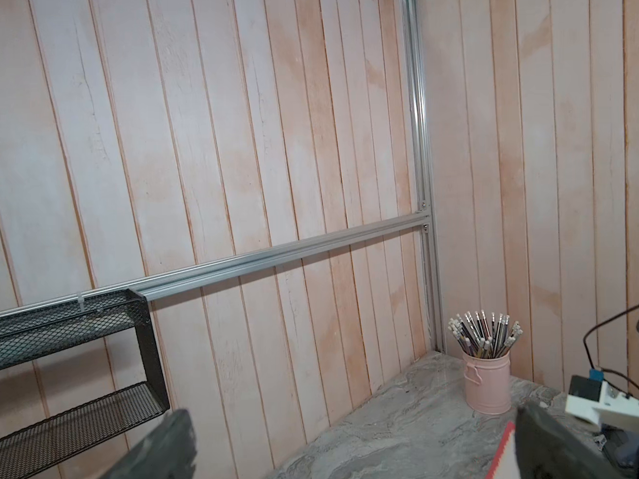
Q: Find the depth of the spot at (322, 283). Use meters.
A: 0.71 meters
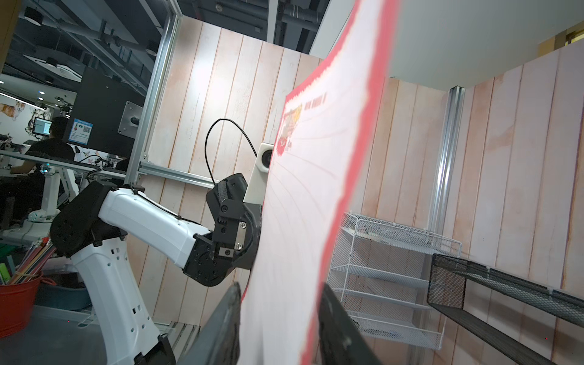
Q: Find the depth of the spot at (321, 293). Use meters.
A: 0.07 meters
